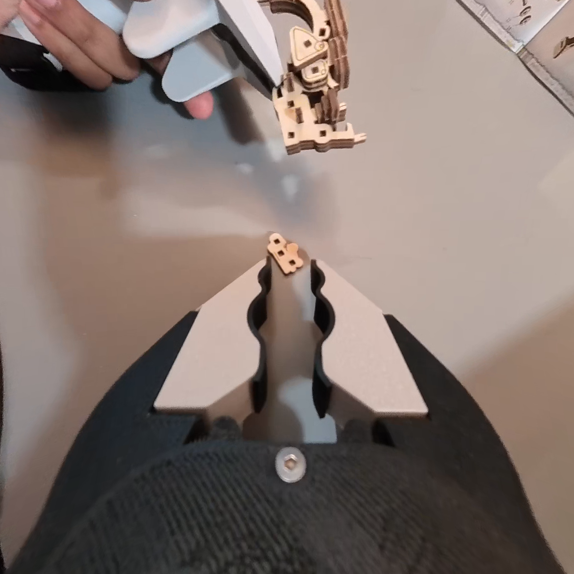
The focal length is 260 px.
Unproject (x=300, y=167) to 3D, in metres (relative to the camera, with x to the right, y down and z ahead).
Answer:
(0.010, -0.082, 0.177)

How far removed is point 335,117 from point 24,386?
0.659 feet

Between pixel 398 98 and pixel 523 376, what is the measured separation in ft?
0.688

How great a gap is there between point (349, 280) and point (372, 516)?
12.4 cm

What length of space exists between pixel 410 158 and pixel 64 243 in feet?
0.754

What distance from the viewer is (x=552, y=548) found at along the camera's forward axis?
0.126 meters

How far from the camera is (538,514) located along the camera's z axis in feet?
0.425

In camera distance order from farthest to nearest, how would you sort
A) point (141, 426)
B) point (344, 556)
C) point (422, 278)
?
point (422, 278), point (141, 426), point (344, 556)

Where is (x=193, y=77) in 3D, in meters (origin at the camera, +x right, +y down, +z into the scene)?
(-0.054, -0.122, 0.151)

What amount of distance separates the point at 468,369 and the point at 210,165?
20.2cm

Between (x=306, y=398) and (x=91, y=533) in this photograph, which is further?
(x=306, y=398)

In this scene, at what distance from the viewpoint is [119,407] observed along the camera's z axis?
65 mm

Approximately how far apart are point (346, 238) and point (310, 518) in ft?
0.472

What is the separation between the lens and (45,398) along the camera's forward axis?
134mm

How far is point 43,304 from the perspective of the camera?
0.478ft

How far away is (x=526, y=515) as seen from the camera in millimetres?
46

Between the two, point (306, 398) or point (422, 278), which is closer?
point (306, 398)

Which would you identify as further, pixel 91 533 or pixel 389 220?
pixel 389 220

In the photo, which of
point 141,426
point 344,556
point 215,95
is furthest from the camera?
point 215,95

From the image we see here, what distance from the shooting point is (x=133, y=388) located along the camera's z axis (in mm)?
69

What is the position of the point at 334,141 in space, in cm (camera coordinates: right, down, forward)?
(2.4, -7.1, 12.5)

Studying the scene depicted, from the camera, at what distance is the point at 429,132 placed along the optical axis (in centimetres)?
19.0

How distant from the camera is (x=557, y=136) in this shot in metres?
0.194
